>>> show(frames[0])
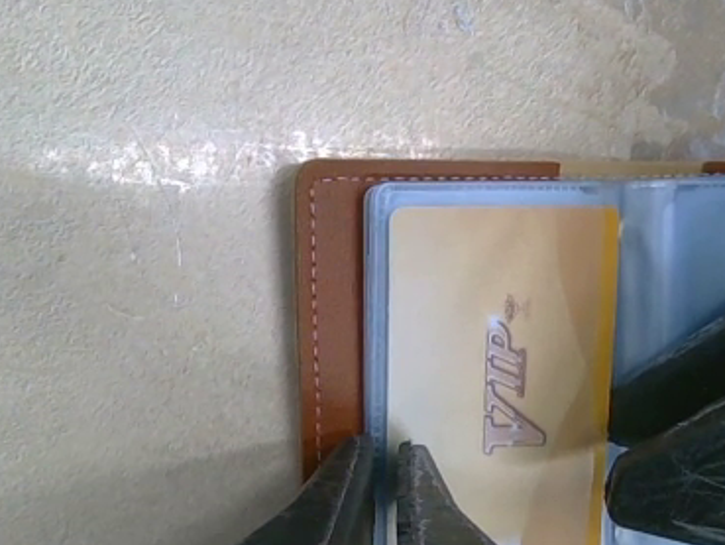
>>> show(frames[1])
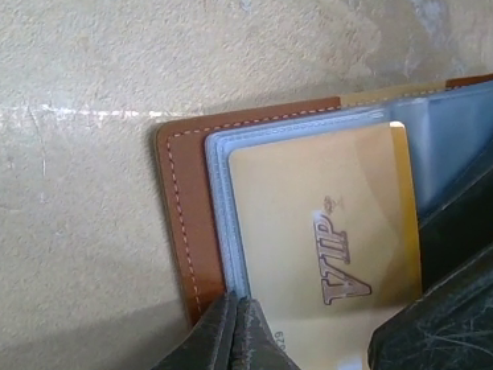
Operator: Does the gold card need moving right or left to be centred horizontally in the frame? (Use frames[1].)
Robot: Left.
